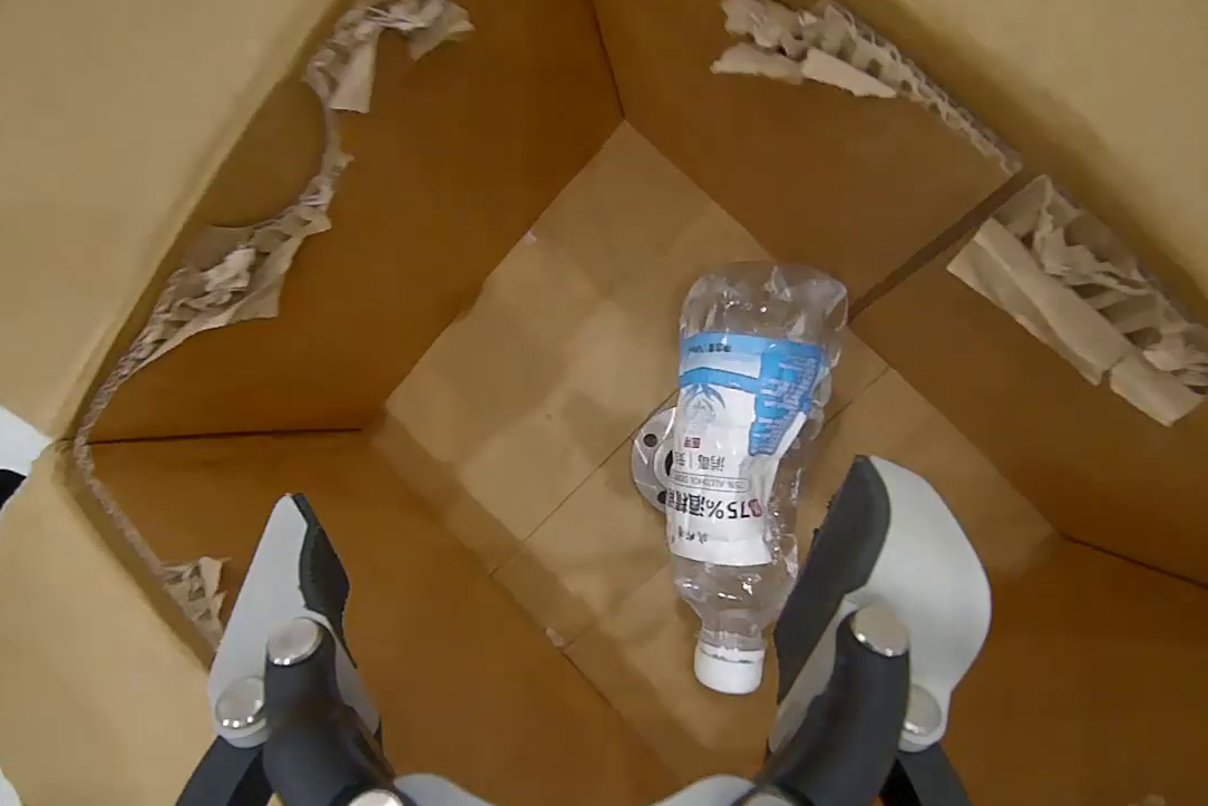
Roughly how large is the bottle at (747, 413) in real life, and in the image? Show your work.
Actual span: about 18.6 cm
Opposite edges: (706, 685), (771, 263)
Span in the image = sqrt((771 - 706)^2 + (685 - 263)^2) = 427 px
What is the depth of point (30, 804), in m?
0.180
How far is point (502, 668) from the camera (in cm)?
25.4
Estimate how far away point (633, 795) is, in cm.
25.5
